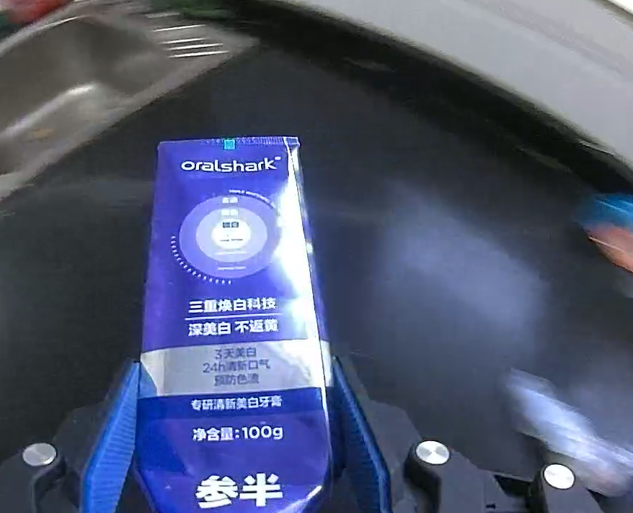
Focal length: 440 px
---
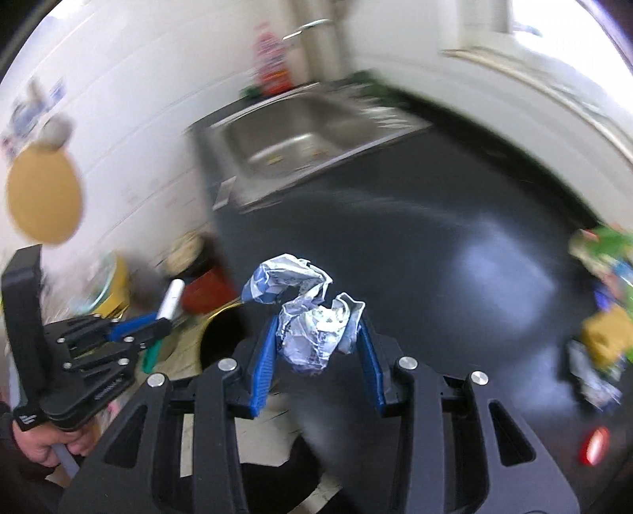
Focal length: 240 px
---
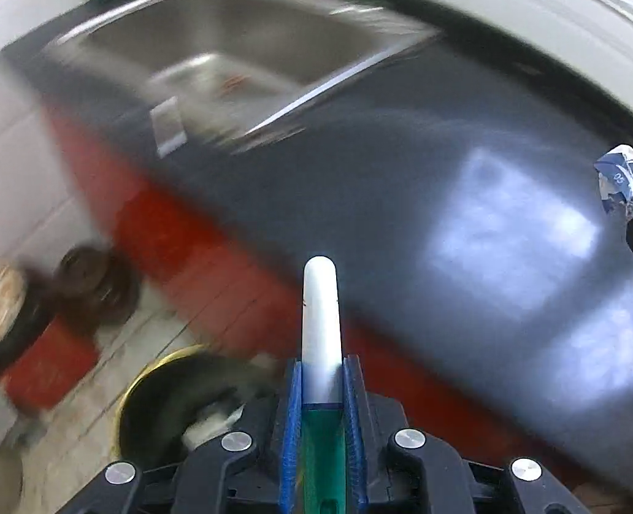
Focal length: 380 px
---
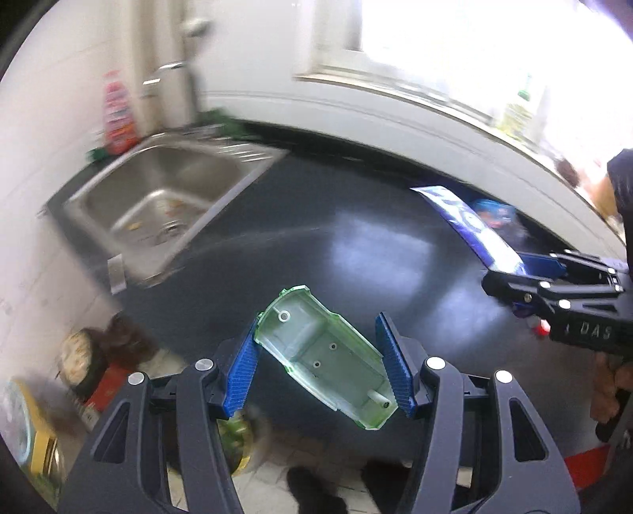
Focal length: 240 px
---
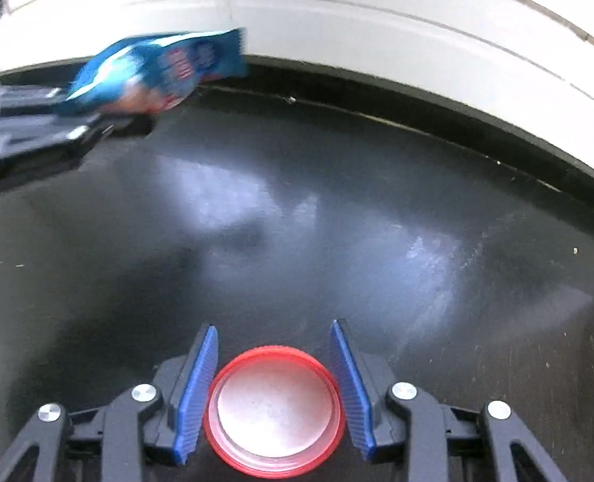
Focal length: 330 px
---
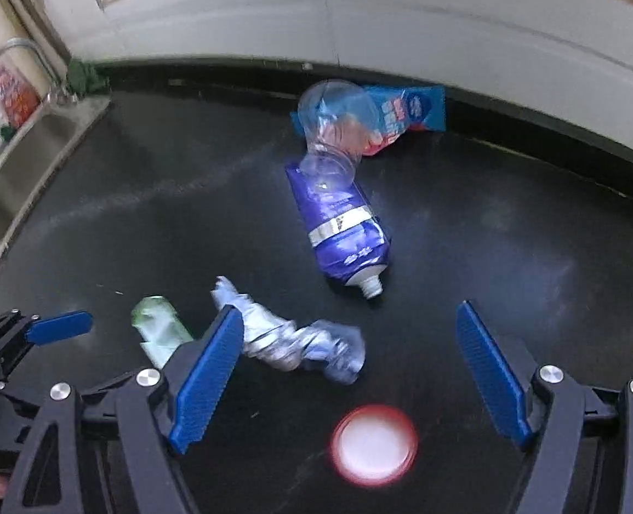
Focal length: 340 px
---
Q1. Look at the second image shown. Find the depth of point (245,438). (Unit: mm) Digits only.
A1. 786

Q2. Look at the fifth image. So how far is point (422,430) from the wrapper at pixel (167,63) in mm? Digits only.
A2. 193

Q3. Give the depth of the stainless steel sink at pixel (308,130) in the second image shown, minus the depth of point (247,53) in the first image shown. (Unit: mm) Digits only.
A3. 237

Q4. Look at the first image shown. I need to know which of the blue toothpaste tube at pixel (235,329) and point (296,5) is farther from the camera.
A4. point (296,5)

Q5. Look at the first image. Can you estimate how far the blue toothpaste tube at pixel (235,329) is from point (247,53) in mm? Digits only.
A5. 469

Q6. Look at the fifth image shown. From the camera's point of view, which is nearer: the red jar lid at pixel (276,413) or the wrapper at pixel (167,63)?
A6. red jar lid

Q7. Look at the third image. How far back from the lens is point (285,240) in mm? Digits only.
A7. 245

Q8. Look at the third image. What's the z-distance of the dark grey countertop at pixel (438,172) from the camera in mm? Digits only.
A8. 297

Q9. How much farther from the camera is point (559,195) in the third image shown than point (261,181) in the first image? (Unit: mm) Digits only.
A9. 158

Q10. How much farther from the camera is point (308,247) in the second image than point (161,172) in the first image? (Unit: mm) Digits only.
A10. 158

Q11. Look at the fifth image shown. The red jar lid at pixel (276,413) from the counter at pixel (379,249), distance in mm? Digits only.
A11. 144

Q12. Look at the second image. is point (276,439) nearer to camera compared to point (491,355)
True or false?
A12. False

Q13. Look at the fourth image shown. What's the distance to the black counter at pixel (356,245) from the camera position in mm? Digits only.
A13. 353

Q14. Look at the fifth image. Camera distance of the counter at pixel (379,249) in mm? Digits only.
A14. 220

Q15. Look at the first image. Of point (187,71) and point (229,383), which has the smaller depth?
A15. point (229,383)

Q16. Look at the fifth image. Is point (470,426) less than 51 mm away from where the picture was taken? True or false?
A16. False

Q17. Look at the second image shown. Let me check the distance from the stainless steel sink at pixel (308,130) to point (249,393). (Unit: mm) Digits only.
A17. 814

